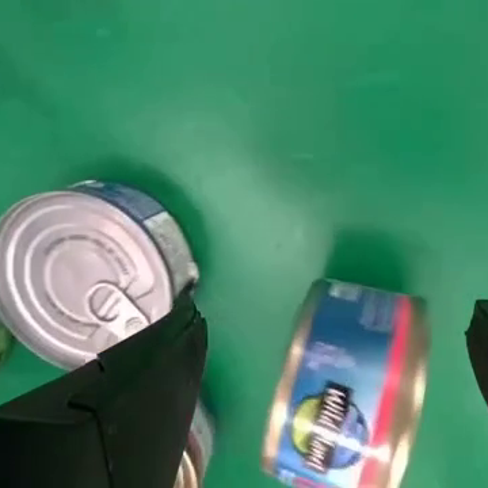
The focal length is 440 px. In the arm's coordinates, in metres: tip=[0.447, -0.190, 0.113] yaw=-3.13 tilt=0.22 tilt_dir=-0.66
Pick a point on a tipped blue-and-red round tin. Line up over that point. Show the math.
Tipped blue-and-red round tin: at (344, 384)
Spot straight below the gripper: (354, 246)
Error right in the picture ≈ 0.002 m
Error up in the picture ≈ -0.027 m
Picture right, in the arm's axes = (cos(yaw), sin(yaw)) = (cos(-3.13), sin(-3.13)) = (-1.000, -0.012)
Picture up, in the arm's axes = (-sin(yaw), cos(yaw)) = (0.012, -1.000)
Move = error right × picture right + error up × picture up = 0.002 × (-1.000, -0.012) + (-0.027) × (0.012, -1.000) = (-0.002, 0.027) m
Goal = tip + move = (0.447, -0.190) + (-0.002, 0.027) = (0.445, -0.163) m
Distance to move = √((-0.002)² + 0.027²) = 0.027 m
Lined up before the move (within 0.02 m)? 0.027 ≥ 0.02, so no
